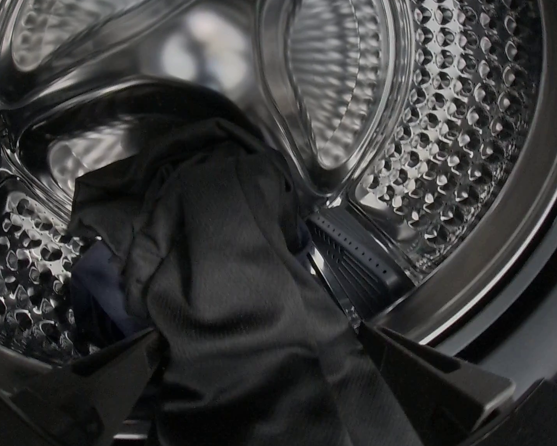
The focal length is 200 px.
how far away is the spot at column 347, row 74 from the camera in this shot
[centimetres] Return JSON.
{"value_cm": 21.4}
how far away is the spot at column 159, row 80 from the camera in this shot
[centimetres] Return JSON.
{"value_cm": 13.2}
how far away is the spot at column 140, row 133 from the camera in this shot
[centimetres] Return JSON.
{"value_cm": 16.0}
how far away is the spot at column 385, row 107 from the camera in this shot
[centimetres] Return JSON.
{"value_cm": 24.2}
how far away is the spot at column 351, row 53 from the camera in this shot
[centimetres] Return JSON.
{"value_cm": 19.5}
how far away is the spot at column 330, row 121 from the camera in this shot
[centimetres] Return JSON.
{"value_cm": 24.4}
